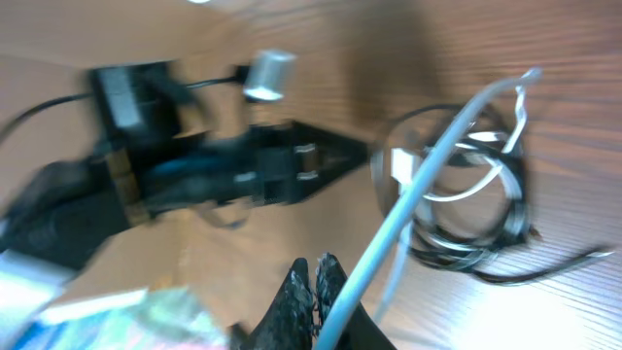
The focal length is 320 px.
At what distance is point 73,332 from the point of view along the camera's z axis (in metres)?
0.814

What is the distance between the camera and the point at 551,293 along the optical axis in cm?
24.7

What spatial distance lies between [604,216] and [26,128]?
95.5 cm

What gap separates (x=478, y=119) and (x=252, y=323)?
54.1 cm

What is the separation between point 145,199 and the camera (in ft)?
0.811

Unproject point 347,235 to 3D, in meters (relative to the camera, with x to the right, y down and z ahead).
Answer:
(0.052, 0.083, 0.420)

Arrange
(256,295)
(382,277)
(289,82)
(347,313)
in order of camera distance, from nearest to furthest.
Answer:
(347,313) → (382,277) → (289,82) → (256,295)

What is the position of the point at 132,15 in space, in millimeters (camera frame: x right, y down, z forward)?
(-432, -390, 769)

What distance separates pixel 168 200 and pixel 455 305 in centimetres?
28.3

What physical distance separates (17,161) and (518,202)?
0.913 metres

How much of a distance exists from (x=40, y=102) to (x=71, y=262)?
0.674 meters

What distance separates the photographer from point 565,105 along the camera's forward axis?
243 mm

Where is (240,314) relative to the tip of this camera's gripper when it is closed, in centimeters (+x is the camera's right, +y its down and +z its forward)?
(-14.0, 25.8, 55.8)

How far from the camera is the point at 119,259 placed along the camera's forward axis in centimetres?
84.8

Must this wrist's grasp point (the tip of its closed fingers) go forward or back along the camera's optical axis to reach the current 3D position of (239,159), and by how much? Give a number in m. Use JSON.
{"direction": "forward", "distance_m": 0.163}

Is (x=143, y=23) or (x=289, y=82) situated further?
(x=143, y=23)

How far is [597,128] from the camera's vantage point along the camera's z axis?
228 mm

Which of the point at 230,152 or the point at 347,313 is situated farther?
the point at 230,152

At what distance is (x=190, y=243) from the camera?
88.7 centimetres

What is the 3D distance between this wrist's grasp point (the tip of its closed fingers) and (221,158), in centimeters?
18.3

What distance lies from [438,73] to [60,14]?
2.645 feet

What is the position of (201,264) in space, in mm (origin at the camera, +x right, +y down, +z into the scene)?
(-277, 238, 819)

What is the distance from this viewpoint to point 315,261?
0.470 meters

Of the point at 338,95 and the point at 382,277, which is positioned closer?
the point at 382,277

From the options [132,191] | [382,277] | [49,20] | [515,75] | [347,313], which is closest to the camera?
[347,313]

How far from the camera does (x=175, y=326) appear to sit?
3.200 ft

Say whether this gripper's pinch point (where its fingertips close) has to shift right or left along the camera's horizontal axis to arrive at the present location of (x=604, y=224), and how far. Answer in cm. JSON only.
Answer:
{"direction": "right", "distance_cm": 21.3}
